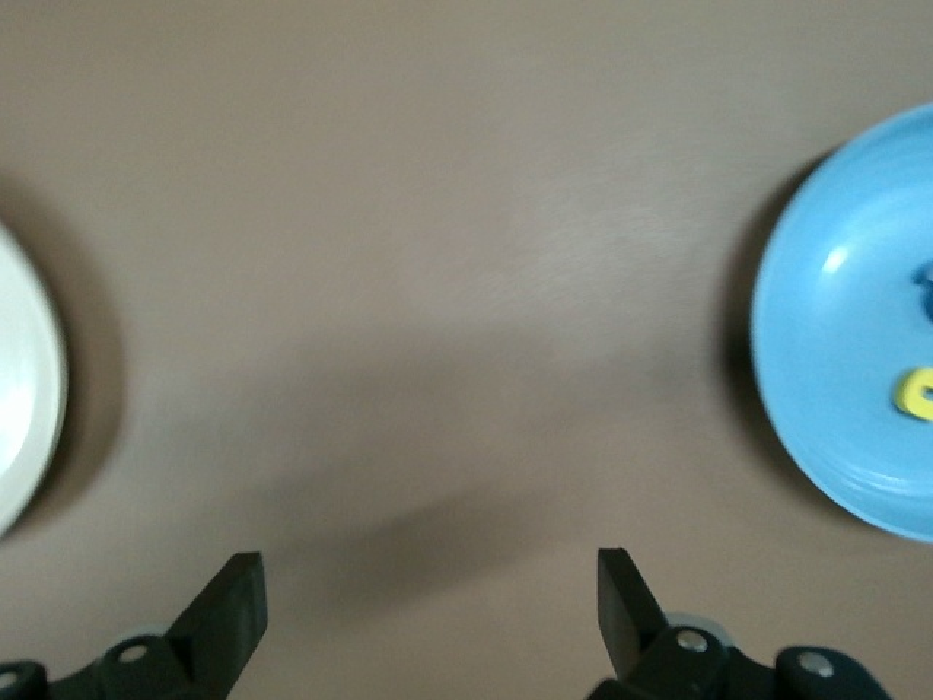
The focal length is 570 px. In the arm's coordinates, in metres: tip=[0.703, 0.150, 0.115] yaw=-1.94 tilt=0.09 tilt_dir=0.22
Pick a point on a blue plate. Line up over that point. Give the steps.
Blue plate: pixel (843, 288)
Going straight down, the gripper lands at: (457, 462)
Gap right in the picture: about 0.185 m
Gap up in the picture: about 0.084 m
Picture right, in the arm's axes = (cos(yaw), sin(yaw)) = (cos(-1.94), sin(-1.94)) = (-0.361, -0.933)
Picture up, in the arm's axes = (-sin(yaw), cos(yaw)) = (0.933, -0.361)
Move = gap right * picture right + gap up * picture up = 0.185 * (-0.361, -0.933) + 0.084 * (0.933, -0.361) = (0.012, -0.203) m
Target = tip + move = (0.703, 0.150) + (0.012, -0.203) = (0.715, -0.053) m
Length of the move = sqrt(0.012^2 + (-0.203)^2) = 0.203 m
Lined up to begin with (within 0.02 m)? 0.203 >= 0.02, so no
